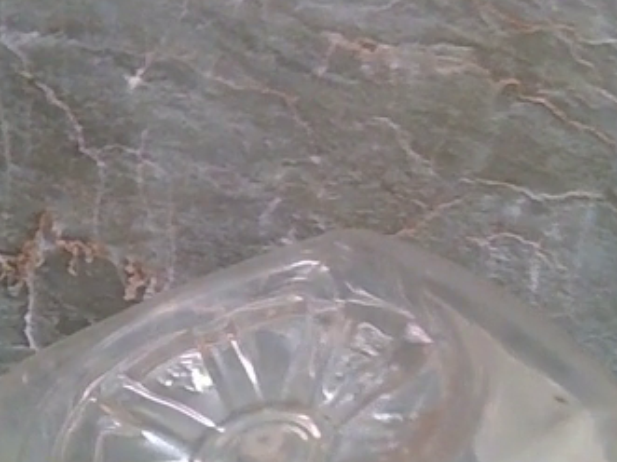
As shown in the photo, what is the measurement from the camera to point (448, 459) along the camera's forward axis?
0.120 m

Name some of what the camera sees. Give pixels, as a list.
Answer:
- clear plastic bottle (261, 442)

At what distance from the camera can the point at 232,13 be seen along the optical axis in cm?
10.3

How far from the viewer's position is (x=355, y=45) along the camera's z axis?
0.110 m

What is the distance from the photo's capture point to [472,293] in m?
0.124

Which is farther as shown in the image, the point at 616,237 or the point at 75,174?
the point at 616,237

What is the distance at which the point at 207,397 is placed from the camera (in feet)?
0.352

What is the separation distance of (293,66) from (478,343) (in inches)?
2.17

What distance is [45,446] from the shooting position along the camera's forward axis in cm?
10.1

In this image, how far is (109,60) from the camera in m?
0.098

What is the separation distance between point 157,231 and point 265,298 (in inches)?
0.75

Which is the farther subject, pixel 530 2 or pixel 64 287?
pixel 530 2

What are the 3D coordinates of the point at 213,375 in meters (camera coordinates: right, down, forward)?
(-0.014, 0.021, 0.107)

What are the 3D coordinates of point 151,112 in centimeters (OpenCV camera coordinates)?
(-2.2, -1.6, 10.1)

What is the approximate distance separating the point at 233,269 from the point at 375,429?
0.034 m

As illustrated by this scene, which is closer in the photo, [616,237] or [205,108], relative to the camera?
[205,108]

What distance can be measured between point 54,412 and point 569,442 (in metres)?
0.090

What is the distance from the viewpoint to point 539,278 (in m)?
0.130
